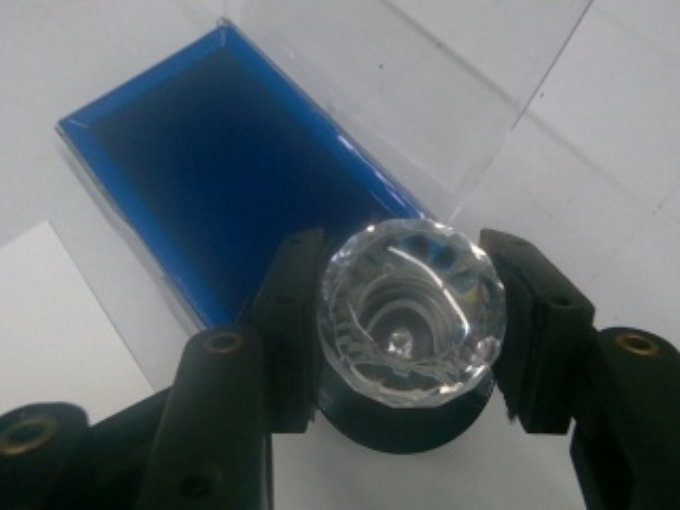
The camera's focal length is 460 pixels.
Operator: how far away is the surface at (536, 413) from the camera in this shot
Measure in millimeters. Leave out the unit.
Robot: 77
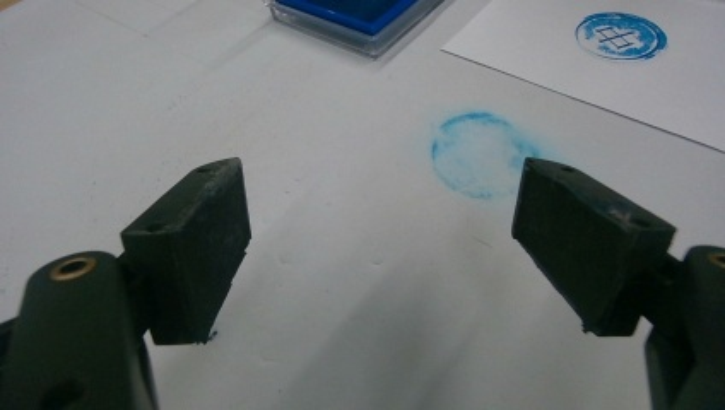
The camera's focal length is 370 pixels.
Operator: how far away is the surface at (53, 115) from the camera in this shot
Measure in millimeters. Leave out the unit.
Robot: 215
